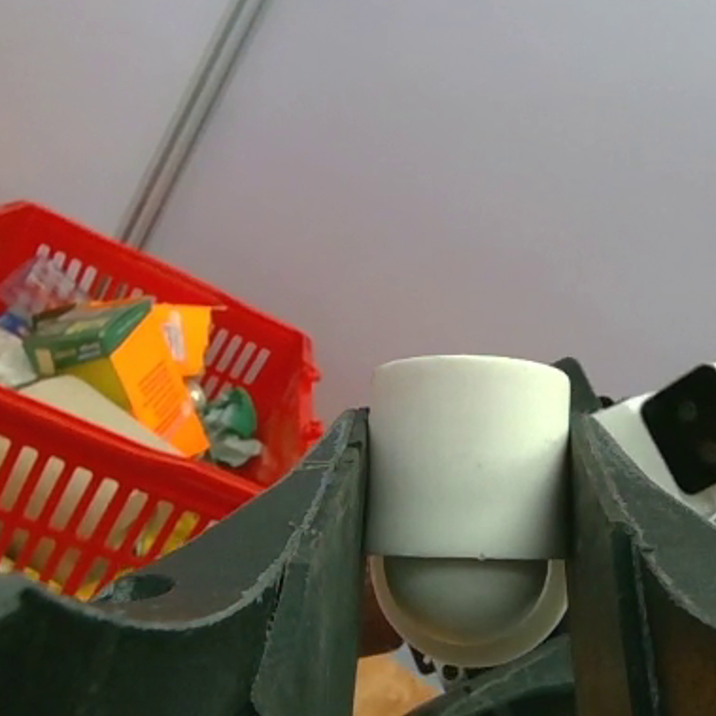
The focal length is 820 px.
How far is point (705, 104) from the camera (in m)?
0.848
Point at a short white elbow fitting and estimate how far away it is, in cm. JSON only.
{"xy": [465, 535], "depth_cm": 12.1}
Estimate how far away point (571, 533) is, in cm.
12.8
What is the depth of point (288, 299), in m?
0.953
